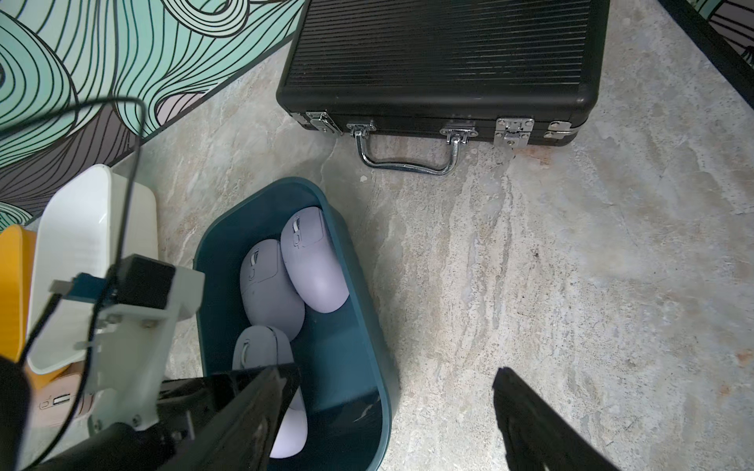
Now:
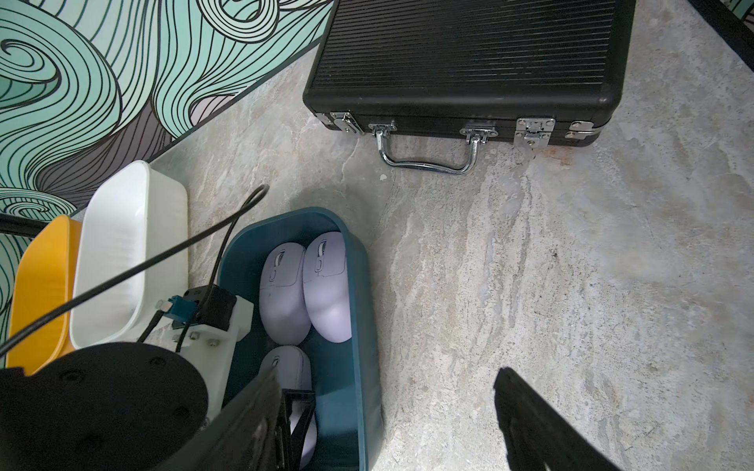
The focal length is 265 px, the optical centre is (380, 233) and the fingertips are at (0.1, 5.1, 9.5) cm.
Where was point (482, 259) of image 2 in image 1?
[465, 261]
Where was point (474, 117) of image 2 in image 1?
[454, 117]
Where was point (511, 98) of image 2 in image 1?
[490, 98]
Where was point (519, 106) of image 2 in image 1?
[499, 106]
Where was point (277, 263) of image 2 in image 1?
[254, 262]
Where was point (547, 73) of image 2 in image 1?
[525, 72]
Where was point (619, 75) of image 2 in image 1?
[595, 74]
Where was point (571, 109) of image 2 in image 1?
[550, 109]
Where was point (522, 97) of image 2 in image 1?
[501, 97]
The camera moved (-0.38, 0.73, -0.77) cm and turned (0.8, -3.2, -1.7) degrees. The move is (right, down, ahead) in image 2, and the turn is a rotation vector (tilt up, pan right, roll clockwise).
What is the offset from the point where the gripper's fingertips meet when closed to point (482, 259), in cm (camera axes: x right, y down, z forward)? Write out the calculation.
Same point in image 1: (465, 261)
Lens distortion: small
With the camera's turn undone = (465, 261) rotated by (-0.8, 3.2, 1.7) degrees = (481, 268)
Shift in y = 268 - 259 = 9 px, too small to triangulate
Estimated depth ≈ 25.4 cm
Right of the camera ≈ 9.7 cm
Down from the camera ≈ 2.3 cm
Offset = (right, down, depth) - fingertips = (9.7, 2.3, 25.4) - (0.1, 5.1, 9.5) = (9.6, -2.8, 15.9) cm
Between the fingers? no
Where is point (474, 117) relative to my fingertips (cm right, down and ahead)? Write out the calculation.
Same point in image 1: (454, 117)
Lens distortion: small
With the camera's turn undone = (454, 117) rotated by (-0.8, 3.2, 1.7) degrees = (473, 122)
Shift in y = 122 - 117 = 5 px, too small to triangulate
Estimated depth ≈ 24.3 cm
Right of the camera ≈ 8.6 cm
Down from the camera ≈ -9.9 cm
Offset = (right, down, depth) - fingertips = (8.6, -9.9, 24.3) - (0.1, 5.1, 9.5) = (8.5, -15.0, 14.8) cm
Between the fingers? no
